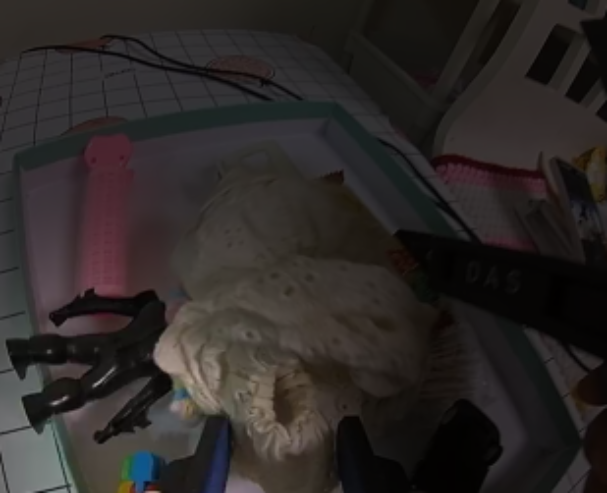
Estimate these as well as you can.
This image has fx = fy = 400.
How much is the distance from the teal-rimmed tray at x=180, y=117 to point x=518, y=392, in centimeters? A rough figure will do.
Around 27 centimetres.
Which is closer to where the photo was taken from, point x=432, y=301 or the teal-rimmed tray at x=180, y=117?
It looks like point x=432, y=301 is nearer.
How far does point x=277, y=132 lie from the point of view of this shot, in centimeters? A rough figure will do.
I'd say 29 centimetres.
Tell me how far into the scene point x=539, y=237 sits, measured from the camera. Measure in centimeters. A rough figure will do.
I'd estimate 34 centimetres.
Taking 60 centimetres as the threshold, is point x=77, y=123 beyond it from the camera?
No
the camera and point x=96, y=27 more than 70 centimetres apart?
No
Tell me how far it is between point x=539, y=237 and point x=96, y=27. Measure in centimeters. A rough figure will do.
It's about 54 centimetres.
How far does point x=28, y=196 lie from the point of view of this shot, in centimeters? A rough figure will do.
20 centimetres.
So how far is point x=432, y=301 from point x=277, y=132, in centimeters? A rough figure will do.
About 18 centimetres apart.
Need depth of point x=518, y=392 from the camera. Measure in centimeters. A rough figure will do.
Estimated at 20 centimetres.
